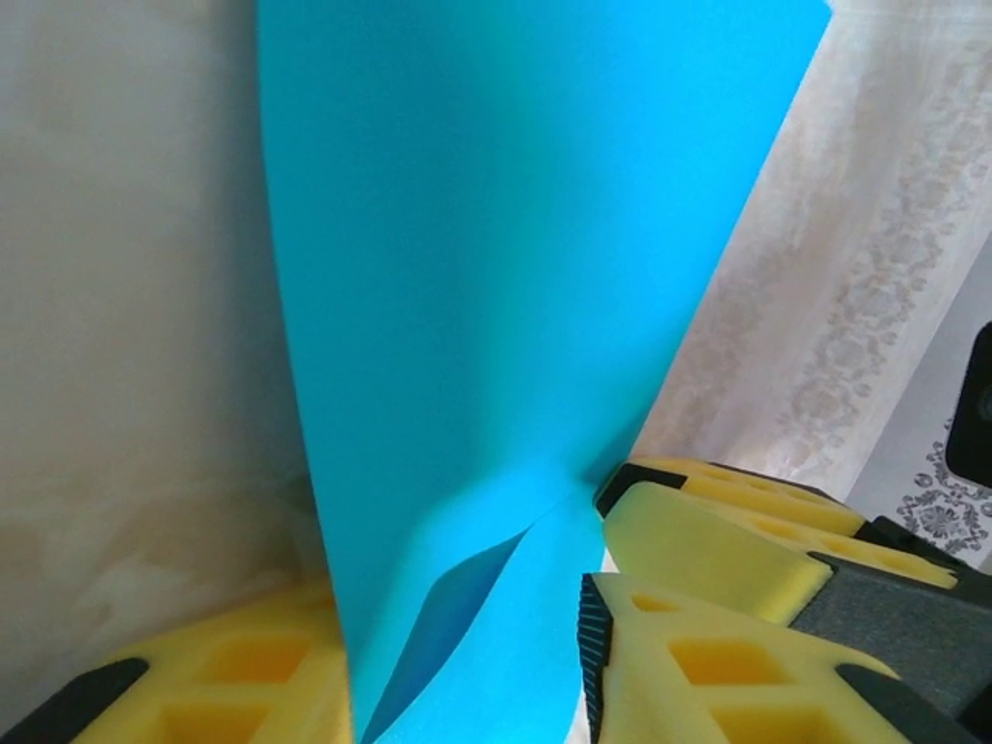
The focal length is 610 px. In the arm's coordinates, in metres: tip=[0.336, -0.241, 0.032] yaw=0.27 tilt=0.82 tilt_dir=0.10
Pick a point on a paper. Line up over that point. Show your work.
Paper: at (496, 233)
Going straight down, the gripper lands at: (441, 560)
Gap right in the image ≈ 0.013 m
Gap up in the image ≈ 0.051 m
Image right, in the arm's axes = (cos(yaw), sin(yaw)) = (cos(0.27), sin(0.27)) = (0.964, 0.267)
Image up, in the arm's axes = (-sin(yaw), cos(yaw)) = (-0.267, 0.964)
Move = gap right × image right + gap up × image up = 0.013 × (0.964, 0.267) + 0.051 × (-0.267, 0.964) = (-0.001, 0.053) m
Goal = tip + move = (0.336, -0.241) + (-0.001, 0.053) = (0.335, -0.188) m
Length of the move = √((-0.001)² + 0.053²) = 0.053 m
Lined up before moving (within 0.02 m)? 0.053 ≥ 0.02, so no
